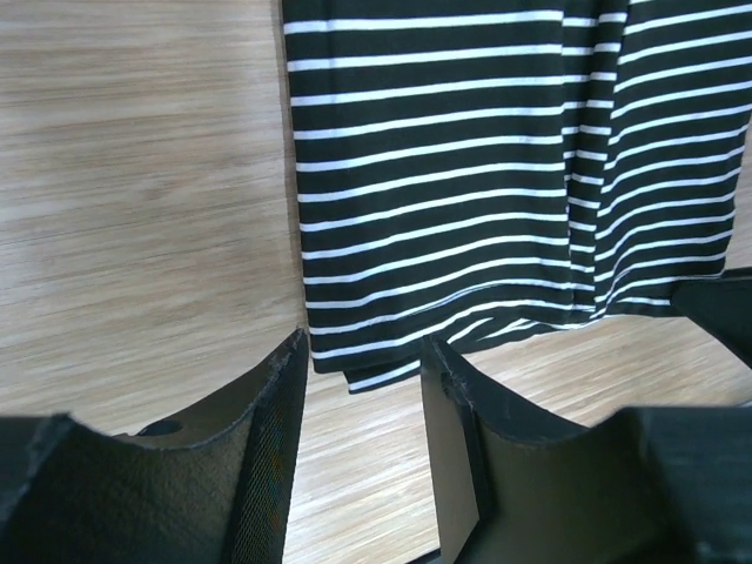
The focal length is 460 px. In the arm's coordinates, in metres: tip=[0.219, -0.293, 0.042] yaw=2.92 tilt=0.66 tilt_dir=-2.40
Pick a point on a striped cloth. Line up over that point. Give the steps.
Striped cloth: pixel (518, 167)
Going straight down, the gripper lands at: (339, 312)
Error right in the image ≈ 0.073 m
Error up in the image ≈ 0.050 m
Image right, in the arm's axes = (cos(yaw), sin(yaw)) = (cos(2.92), sin(2.92)) = (-0.976, 0.220)
Image up, in the arm's axes = (-sin(yaw), cos(yaw)) = (-0.220, -0.976)
Move = error right × image right + error up × image up = 0.073 × (-0.976, 0.220) + 0.050 × (-0.220, -0.976) = (-0.082, -0.033) m
New position = tip + move = (0.219, -0.293) + (-0.082, -0.033) = (0.137, -0.326) m
Length of the move = √((-0.082)² + (-0.033)²) = 0.088 m
Lined up already (within 0.02 m)? 0.088 ≥ 0.02, so no
